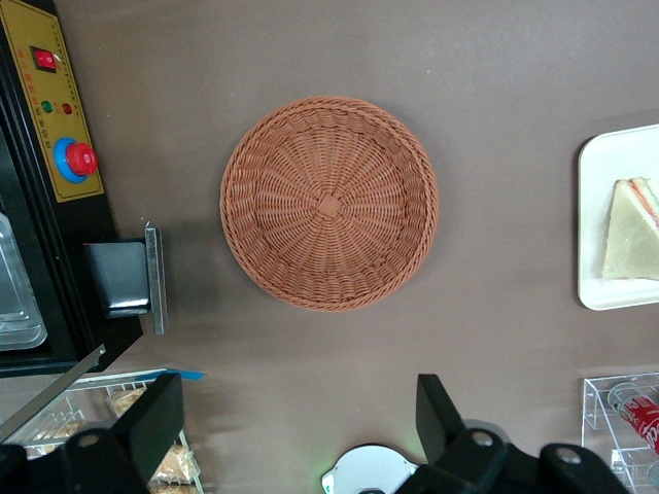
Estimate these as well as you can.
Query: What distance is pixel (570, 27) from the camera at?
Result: 50.4 centimetres
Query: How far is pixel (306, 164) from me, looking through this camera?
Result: 55.6 centimetres
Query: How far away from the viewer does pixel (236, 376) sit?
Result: 69.2 centimetres
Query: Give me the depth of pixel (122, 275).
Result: 55.7 centimetres
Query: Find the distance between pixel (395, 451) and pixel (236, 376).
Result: 31.6 centimetres
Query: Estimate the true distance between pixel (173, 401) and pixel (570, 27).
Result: 61.2 centimetres
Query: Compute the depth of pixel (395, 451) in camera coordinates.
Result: 71.5 centimetres
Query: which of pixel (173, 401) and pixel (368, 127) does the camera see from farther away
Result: Pixel (368, 127)
